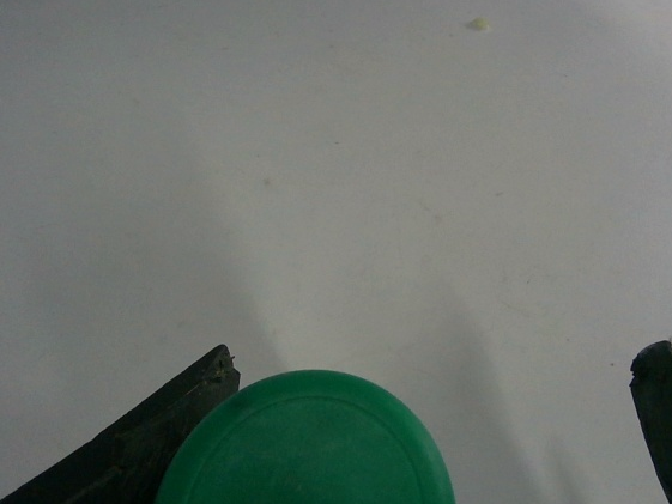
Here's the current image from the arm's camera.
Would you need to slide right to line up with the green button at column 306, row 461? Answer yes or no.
No.
